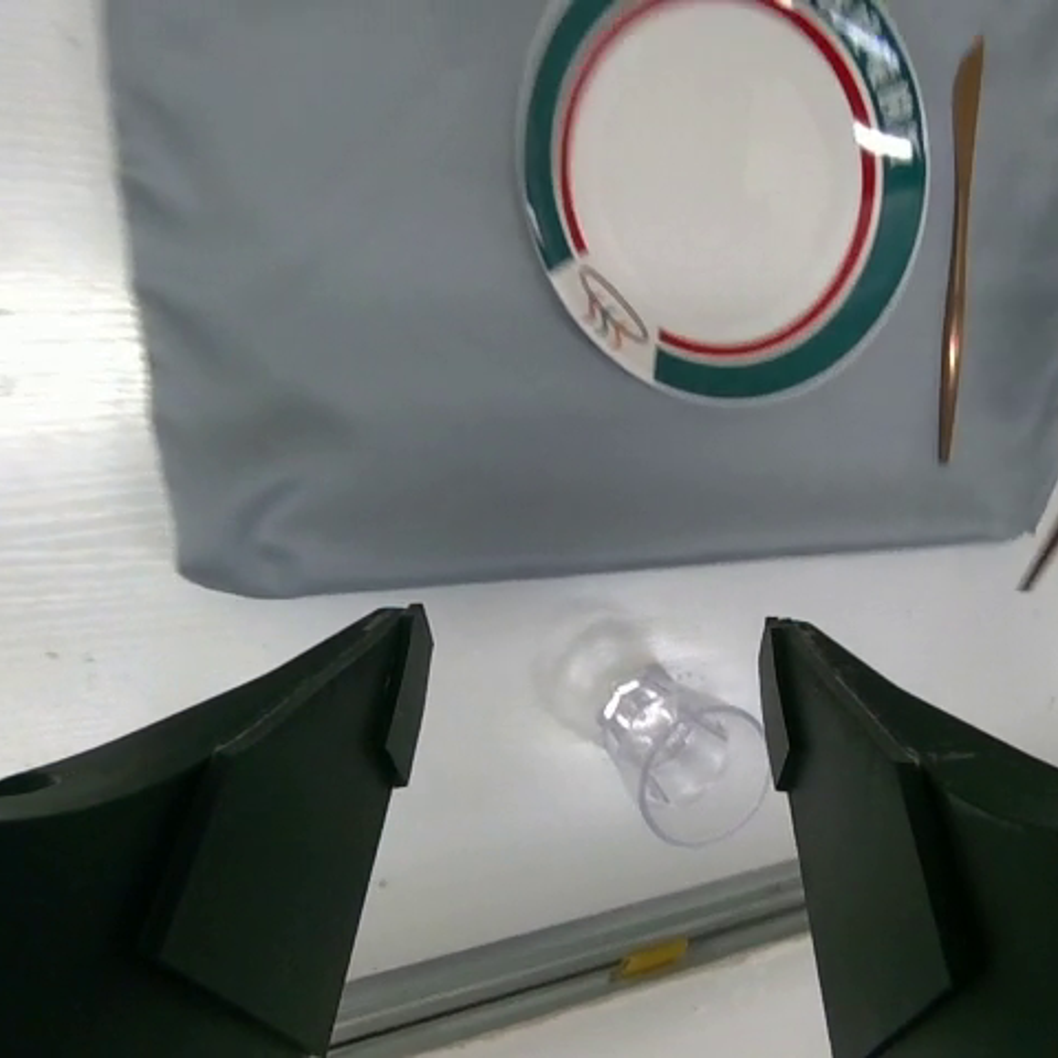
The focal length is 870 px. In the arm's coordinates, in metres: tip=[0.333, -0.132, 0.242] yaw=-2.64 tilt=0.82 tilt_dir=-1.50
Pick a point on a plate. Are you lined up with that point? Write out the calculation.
Plate: at (724, 153)
Where the gripper would land if it went straight down: (386, 495)
Error right in the picture: about 0.148 m
Error up in the picture: about 0.148 m
Picture right, in the arm's axes = (cos(yaw), sin(yaw)) = (cos(-2.64), sin(-2.64)) = (-0.877, -0.481)
Picture up, in the arm's axes = (-sin(yaw), cos(yaw)) = (0.481, -0.877)
Move = error right * picture right + error up * picture up = 0.148 * (-0.877, -0.481) + 0.148 * (0.481, -0.877) = (-0.059, -0.201) m
Target = tip + move = (0.333, -0.132) + (-0.059, -0.201) = (0.274, -0.333) m
Distance to move = sqrt((-0.059)^2 + (-0.201)^2) = 0.209 m
Lined up (within 0.02 m)? 0.209 >= 0.02, so no
